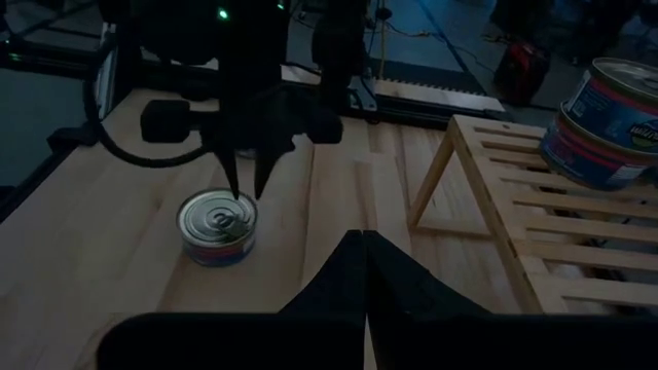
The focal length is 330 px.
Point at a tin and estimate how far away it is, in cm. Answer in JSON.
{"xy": [215, 223], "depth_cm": 35.8}
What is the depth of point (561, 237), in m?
0.248
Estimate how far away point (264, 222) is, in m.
0.420
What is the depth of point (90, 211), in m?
0.390
